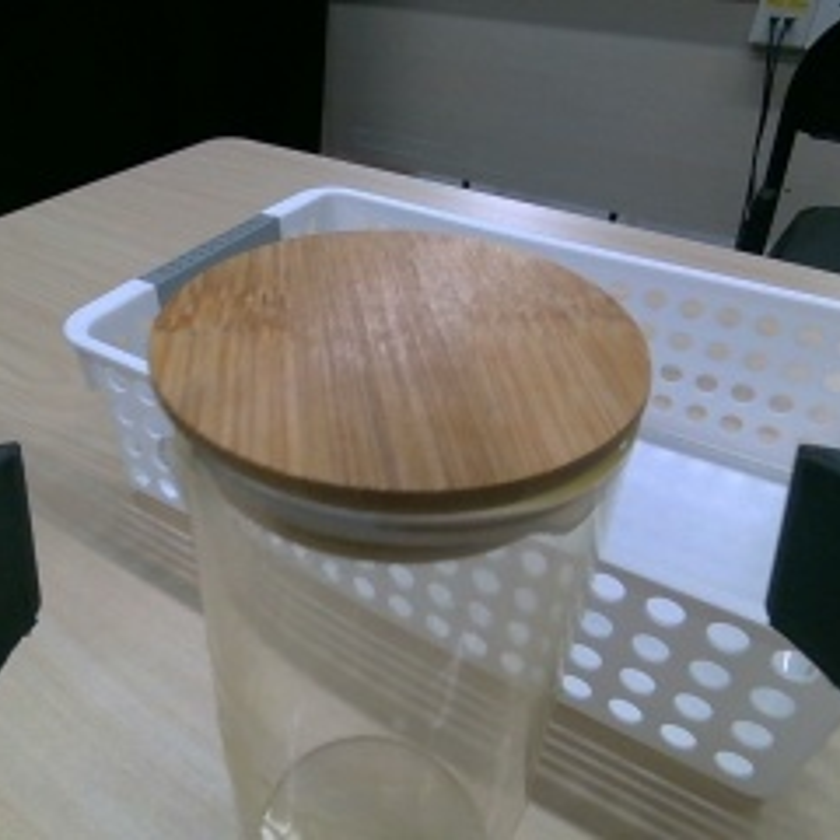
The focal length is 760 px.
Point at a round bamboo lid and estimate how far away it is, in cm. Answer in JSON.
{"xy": [400, 369], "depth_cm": 9.7}
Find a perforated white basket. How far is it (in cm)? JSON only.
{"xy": [789, 369], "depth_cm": 29.1}
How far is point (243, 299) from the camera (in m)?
0.112
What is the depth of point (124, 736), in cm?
22.2
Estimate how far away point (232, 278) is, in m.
0.118
